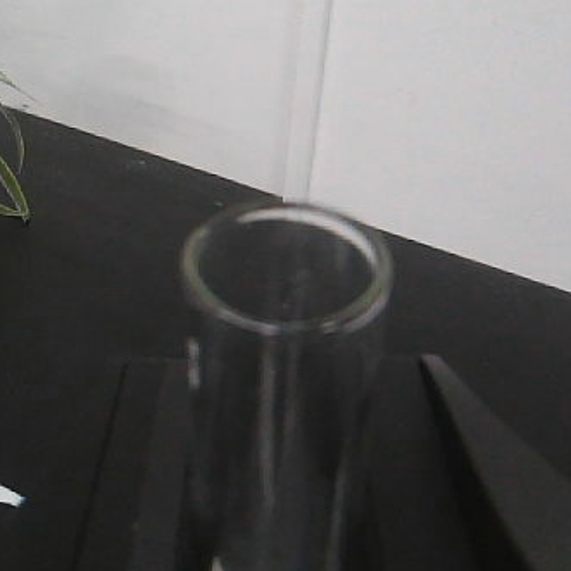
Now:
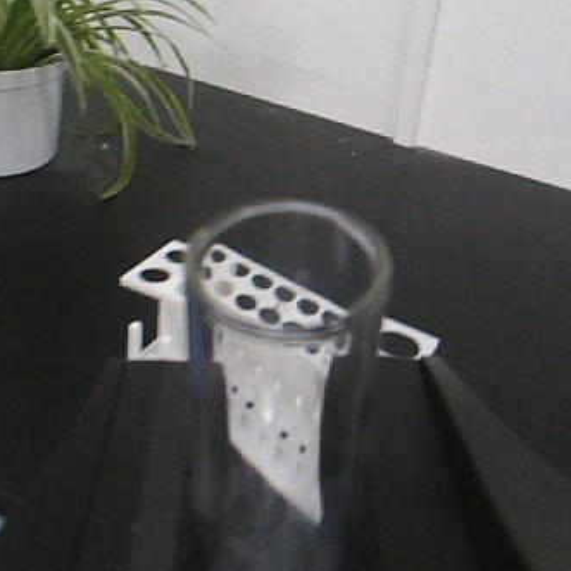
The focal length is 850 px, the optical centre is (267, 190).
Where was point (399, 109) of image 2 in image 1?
[287, 160]
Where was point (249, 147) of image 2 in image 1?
[97, 216]
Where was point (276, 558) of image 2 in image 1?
moved
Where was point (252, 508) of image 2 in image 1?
moved
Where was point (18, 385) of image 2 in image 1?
out of view
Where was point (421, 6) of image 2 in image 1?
[304, 40]
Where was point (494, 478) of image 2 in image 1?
on the gripper
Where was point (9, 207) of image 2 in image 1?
out of view
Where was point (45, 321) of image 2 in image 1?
out of view
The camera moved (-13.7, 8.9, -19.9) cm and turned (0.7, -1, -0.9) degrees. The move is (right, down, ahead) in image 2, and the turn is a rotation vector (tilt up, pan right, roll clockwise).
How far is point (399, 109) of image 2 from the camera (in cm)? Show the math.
Same point in image 1: (287, 160)
Lens distortion: small
Without the rotation = (287, 160) rotated by (-0.7, 1, 0.9) degrees = (302, 171)
Shift in x = 302 - 399 = -97 px
Pixels from centre = 302 - 267 = 35 px
Depth = (focal length · move right - pixels from centre · move ahead) / shift = (850 · (-13.7) - 35 · (-19.9)) / (-97) = (-11645 - (-696.5)) / (-97) = -10948.5 / (-97) = 112.9 cm
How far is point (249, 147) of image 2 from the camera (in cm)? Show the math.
Same point in image 1: (97, 216)
Lens distortion: small
Without the rotation = (97, 216) rotated by (-0.7, 1, 0.9) degrees = (112, 224)
Shift in x = 112 - 249 = -137 px
Pixels from centre = 112 - 267 = -155 px
Depth = (focal length · move right - pixels from centre · move ahead) / shift = (850 · (-13.7) - (-155) · (-19.9)) / (-137) = (-11645 - 3084.5) / (-137) = -14729.5 / (-137) = 107.5 cm
